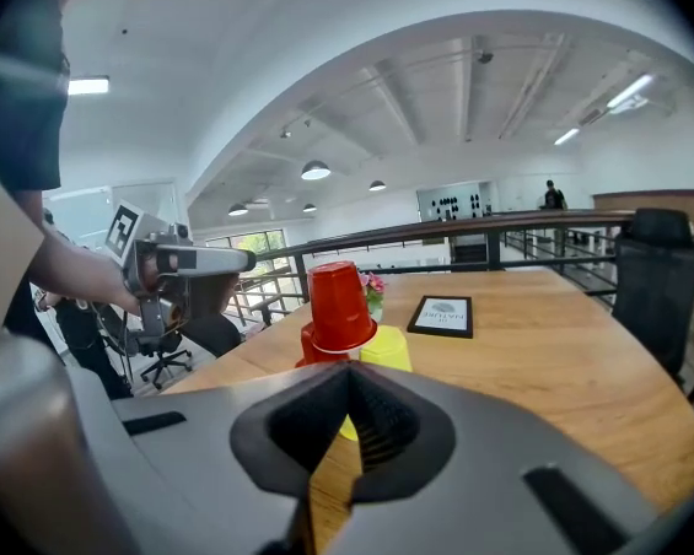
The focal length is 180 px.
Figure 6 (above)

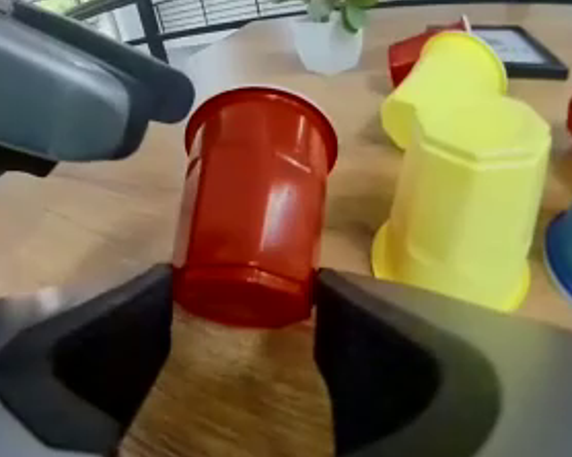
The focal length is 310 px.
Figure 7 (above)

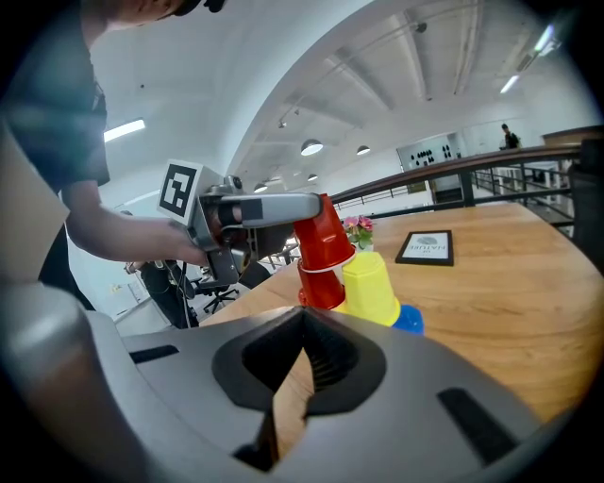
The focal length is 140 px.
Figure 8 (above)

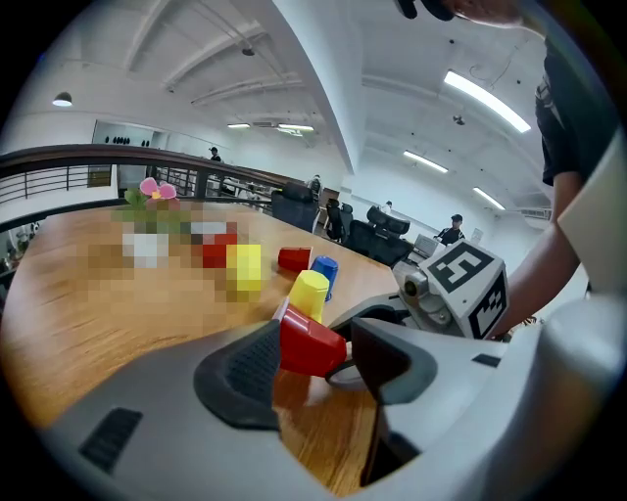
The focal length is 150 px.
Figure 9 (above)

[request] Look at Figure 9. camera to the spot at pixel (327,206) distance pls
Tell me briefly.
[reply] Close to 2.79 m.
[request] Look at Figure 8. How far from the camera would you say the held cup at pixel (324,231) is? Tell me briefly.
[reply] 0.15 m from the camera.
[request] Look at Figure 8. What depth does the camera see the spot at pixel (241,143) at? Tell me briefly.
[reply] About 1.68 m.
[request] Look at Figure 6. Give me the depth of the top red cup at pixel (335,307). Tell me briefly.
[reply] It's 0.17 m away.
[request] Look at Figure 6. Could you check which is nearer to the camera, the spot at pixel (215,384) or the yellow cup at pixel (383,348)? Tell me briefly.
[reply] The yellow cup at pixel (383,348) is closest.
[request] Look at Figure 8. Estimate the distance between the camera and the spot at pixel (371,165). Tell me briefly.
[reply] Approximately 5.01 m.
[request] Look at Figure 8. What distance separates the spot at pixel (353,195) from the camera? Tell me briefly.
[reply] Somewhere near 0.98 m.
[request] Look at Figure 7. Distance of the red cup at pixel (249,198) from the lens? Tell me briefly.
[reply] Approximately 0.10 m.
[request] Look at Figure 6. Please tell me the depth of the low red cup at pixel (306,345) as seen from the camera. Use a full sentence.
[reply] The low red cup at pixel (306,345) sits about 0.21 m away.
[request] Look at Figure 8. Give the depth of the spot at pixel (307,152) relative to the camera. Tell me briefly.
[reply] Somewhere near 2.89 m.
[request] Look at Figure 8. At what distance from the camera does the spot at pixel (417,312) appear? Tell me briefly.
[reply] The camera is 0.13 m from the spot at pixel (417,312).
